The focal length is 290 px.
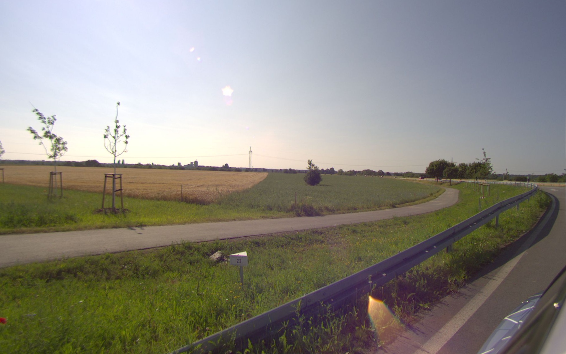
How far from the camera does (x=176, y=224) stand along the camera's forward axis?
10.8m

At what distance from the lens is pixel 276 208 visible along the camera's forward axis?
17.3 m

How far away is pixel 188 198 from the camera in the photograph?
1925 centimetres

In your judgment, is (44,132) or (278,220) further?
(44,132)

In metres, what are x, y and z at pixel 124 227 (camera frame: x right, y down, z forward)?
(-5.21, 1.73, 9.84)

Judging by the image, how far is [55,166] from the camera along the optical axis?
20238 mm

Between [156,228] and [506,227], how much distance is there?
10534 millimetres

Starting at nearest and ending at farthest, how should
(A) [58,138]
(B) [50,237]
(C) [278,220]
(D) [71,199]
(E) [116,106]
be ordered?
(B) [50,237] → (C) [278,220] → (E) [116,106] → (D) [71,199] → (A) [58,138]

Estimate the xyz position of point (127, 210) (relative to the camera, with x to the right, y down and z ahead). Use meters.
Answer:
(-7.19, 1.68, 13.87)

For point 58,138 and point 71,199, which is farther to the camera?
point 58,138

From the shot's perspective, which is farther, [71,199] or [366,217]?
[71,199]

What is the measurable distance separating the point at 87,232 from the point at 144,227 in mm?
1693

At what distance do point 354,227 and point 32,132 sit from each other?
2151 centimetres

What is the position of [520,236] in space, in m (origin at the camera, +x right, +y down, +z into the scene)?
(5.95, 1.50, 7.21)

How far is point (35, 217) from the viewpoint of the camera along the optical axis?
9567 mm

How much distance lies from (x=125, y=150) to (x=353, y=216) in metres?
12.4

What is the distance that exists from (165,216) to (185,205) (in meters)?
5.34

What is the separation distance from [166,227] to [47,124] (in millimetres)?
15782

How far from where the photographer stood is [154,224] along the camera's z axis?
1044 centimetres

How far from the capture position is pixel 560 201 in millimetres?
15474

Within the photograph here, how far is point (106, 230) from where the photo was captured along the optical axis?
918 centimetres

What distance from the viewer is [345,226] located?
12.1 meters

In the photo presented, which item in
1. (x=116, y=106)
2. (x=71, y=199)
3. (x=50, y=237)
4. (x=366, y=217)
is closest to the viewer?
(x=50, y=237)
